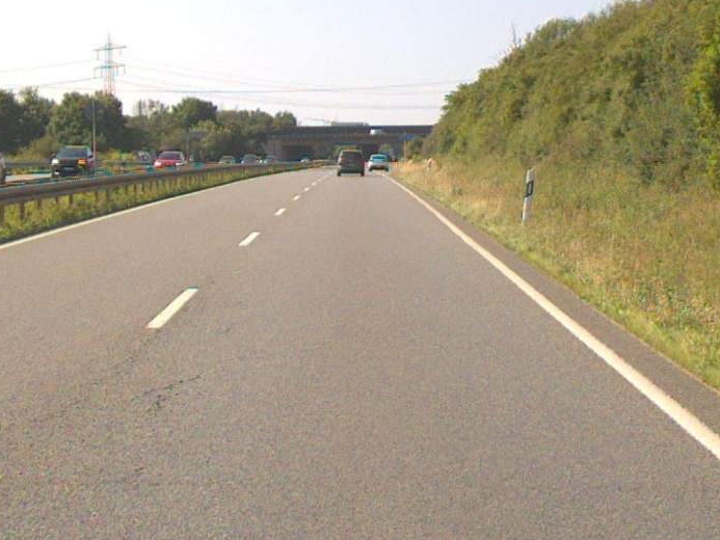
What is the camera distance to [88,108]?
2045 inches

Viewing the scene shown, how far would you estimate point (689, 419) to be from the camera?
31.2ft

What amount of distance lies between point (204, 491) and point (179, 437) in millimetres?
1330

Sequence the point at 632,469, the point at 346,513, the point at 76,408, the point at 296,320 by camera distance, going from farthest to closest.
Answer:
the point at 296,320 > the point at 76,408 > the point at 632,469 > the point at 346,513

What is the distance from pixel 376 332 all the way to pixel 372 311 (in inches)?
72.5

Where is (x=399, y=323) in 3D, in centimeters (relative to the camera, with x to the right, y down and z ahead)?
(34, 44, 1470)

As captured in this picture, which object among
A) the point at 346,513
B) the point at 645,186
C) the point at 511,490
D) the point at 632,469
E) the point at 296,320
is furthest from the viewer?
the point at 645,186

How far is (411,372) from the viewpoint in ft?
37.2

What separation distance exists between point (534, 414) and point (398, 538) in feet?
10.6

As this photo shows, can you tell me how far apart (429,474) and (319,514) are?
0.98 m

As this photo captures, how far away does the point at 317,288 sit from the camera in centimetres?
1828

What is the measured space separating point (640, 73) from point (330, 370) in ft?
98.1

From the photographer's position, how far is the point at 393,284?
61.9 ft

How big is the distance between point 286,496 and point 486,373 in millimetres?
4118

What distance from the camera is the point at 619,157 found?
3847 centimetres

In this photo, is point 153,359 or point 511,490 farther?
point 153,359

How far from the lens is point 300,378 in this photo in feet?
36.6

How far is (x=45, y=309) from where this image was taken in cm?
1576

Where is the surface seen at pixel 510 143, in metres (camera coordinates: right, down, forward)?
(6.29, -4.99, 69.71)

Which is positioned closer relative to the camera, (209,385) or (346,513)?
(346,513)

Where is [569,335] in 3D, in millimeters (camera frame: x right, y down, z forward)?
(1717, 511, 13799)

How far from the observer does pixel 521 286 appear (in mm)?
18650

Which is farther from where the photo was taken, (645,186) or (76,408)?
(645,186)
